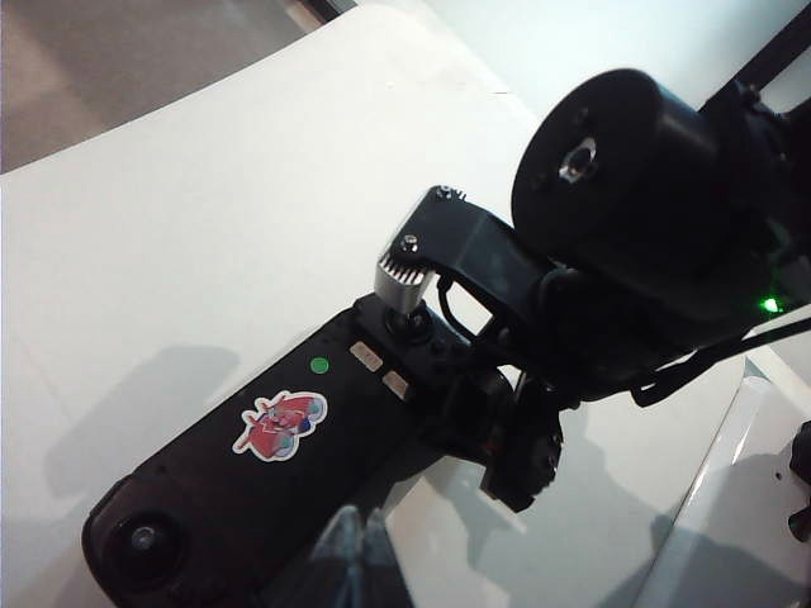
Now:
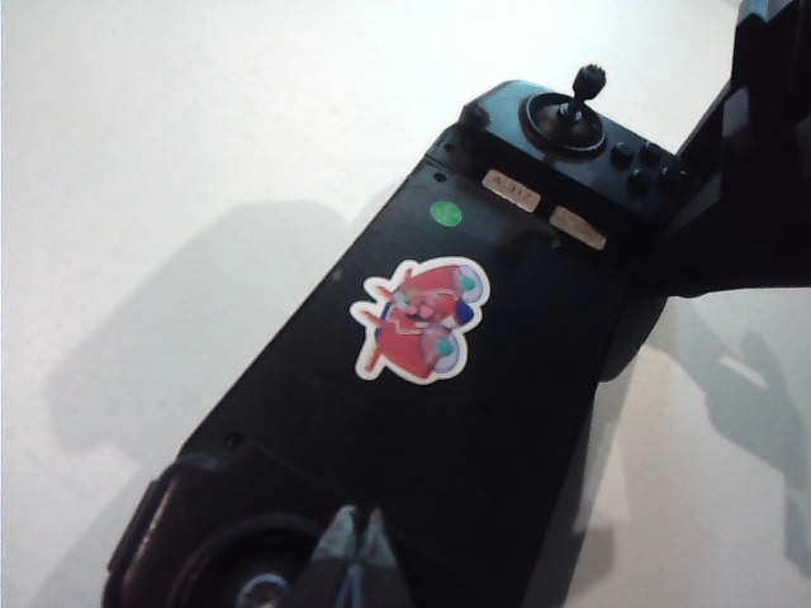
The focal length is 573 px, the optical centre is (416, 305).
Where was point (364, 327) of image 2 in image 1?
[246, 424]
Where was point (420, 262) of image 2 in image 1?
[291, 392]
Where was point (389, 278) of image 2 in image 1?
[270, 399]
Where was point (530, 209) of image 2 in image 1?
[373, 369]
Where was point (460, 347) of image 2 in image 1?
[294, 445]
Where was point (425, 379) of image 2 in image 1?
[268, 459]
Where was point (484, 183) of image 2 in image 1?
[351, 349]
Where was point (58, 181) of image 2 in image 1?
[116, 300]
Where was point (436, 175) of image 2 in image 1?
[323, 340]
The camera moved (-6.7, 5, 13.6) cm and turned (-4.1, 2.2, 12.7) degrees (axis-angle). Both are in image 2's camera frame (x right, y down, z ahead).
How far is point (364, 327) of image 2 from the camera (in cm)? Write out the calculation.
Match in image 1: (246, 424)
Lens distortion: small
Corrected for the turn = (246, 424) rotated by (4.1, -2.2, -12.7) degrees = (250, 420)
Parallax in x = 250 - 364 = -114 px
Pixels from centre = 250 - 416 = -166 px
Depth = (focal length * move right - pixels from centre * move ahead) / parallax = (573 * (-6.7) - (-166) * 13.6) / (-114) = (-3839.1 - (-2257.6)) / (-114) = -1581.5 / (-114) = 13.9 cm
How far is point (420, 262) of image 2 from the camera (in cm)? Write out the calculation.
Match in image 1: (291, 392)
Lens distortion: small
Corrected for the turn = (291, 392) rotated by (4.1, -2.2, -12.7) degrees = (287, 379)
Parallax in x = 287 - 420 = -133 px
Pixels from centre = 287 - 416 = -129 px
Depth = (focal length * move right - pixels from centre * move ahead) / parallax = (573 * (-6.7) - (-129) * 13.6) / (-133) = (-3839.1 - (-1754.4)) / (-133) = -2084.7 / (-133) = 15.7 cm
